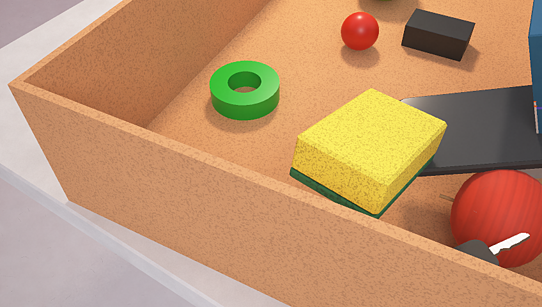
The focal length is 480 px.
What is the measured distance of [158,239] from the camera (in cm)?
35.9

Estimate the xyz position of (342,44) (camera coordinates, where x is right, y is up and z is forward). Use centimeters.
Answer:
(7.9, 11.9, 52.8)

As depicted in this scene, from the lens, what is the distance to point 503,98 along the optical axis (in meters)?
0.35

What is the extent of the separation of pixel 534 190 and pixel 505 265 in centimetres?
5.2

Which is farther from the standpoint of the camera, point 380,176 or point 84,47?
point 84,47

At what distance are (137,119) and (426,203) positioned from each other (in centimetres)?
25.5

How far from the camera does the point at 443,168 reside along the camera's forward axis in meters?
0.33

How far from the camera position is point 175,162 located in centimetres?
27.1

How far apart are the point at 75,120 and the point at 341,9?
38.1 centimetres

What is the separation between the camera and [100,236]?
38.3 centimetres

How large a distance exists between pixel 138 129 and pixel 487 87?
355mm

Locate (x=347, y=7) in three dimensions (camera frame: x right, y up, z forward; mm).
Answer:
(92, 175, 580)

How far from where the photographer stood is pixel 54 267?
1332 millimetres

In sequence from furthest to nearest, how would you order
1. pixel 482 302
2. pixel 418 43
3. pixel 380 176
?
pixel 418 43 → pixel 380 176 → pixel 482 302

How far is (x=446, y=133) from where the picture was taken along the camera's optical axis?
0.34 metres

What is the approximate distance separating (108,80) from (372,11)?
13.16 inches

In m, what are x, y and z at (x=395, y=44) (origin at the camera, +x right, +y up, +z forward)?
(0.136, 0.119, 0.527)

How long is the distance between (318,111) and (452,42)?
0.16 metres

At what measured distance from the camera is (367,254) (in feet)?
0.80

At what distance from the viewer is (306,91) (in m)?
0.48

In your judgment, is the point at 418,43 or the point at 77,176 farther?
the point at 418,43

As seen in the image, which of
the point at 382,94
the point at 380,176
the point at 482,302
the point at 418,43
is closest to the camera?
the point at 482,302
